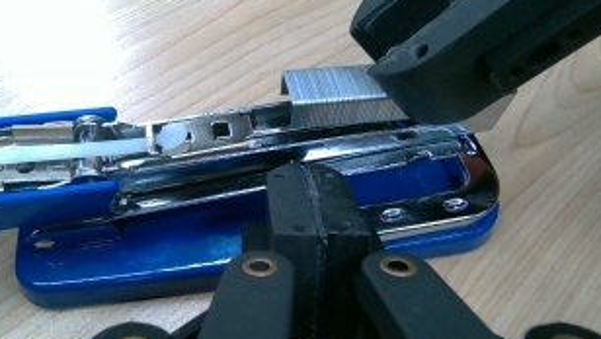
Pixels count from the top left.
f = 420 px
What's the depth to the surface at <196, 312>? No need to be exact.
0.10 m.
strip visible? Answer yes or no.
Yes.
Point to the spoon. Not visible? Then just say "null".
null
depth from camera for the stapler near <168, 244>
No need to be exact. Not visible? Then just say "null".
0.10 m.
